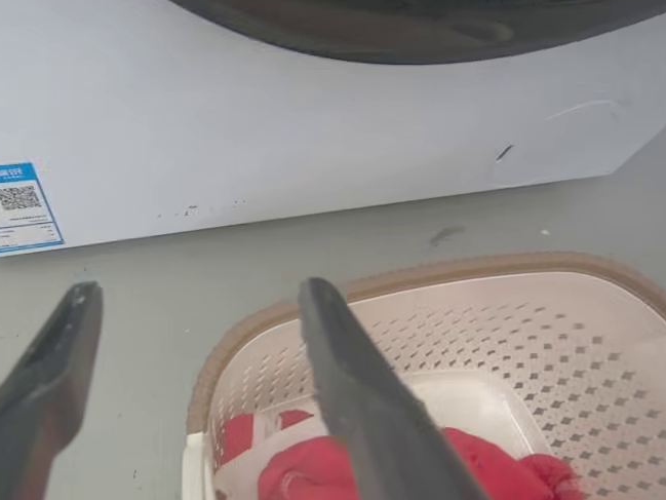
how far apart pixel (106, 422) and pixel (524, 297)
Use centimetres. A rough figure will do. 31
Quick one: pixel (524, 297) nearer the lens than pixel (598, 205)? Yes.
Find the distance between pixel (305, 452) and the camera. Use centimetres. A rough figure will do. 29
camera to pixel (310, 161) distance pls
Use centimetres. A rough figure will do. 40
Distance of pixel (310, 161) relative to pixel (327, 178)? Use centimetres. A rough figure will do. 3
